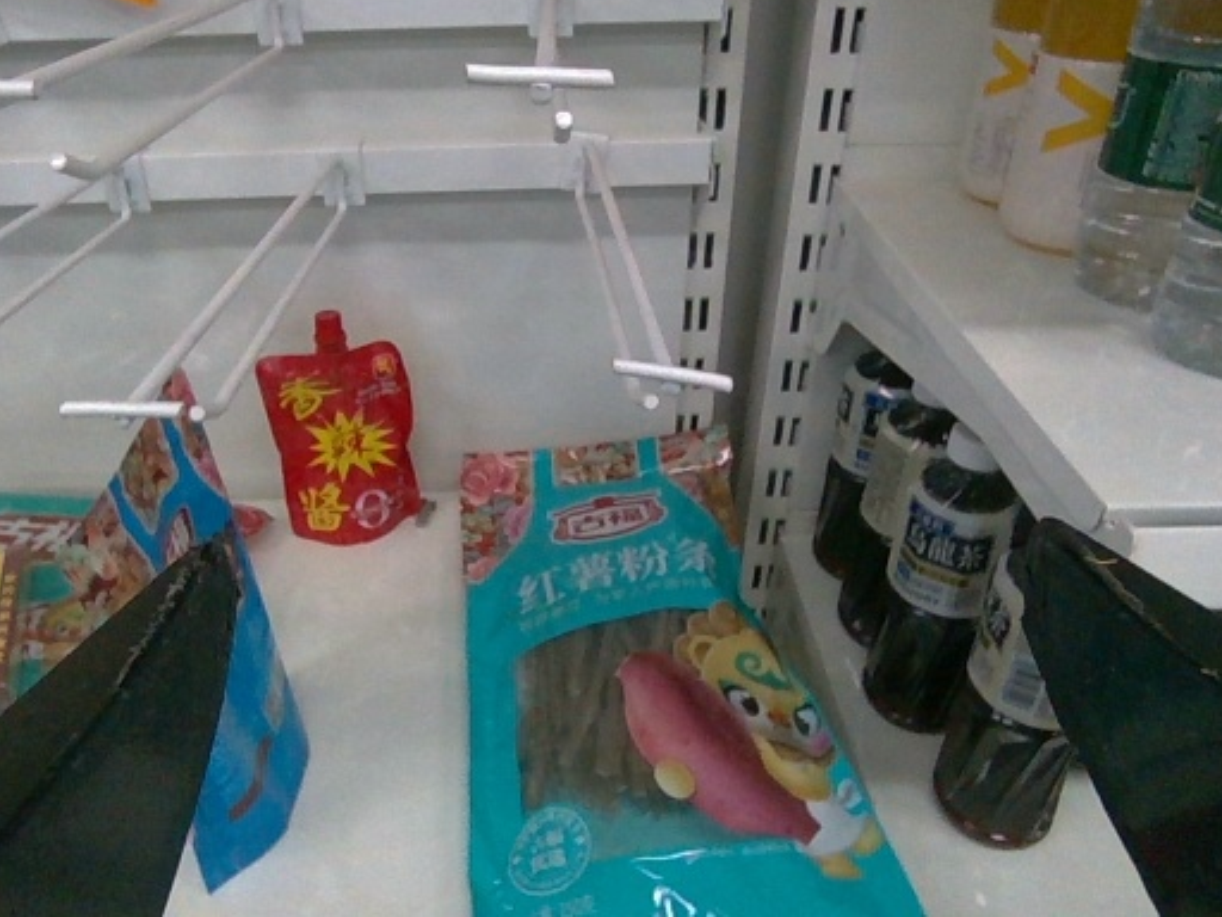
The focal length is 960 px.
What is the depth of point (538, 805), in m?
0.464
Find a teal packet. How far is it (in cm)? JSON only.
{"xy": [662, 772], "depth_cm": 45.9}
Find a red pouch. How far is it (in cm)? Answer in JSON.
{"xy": [337, 402], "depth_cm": 63.1}
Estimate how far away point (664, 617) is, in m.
0.541
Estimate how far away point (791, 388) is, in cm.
70.8
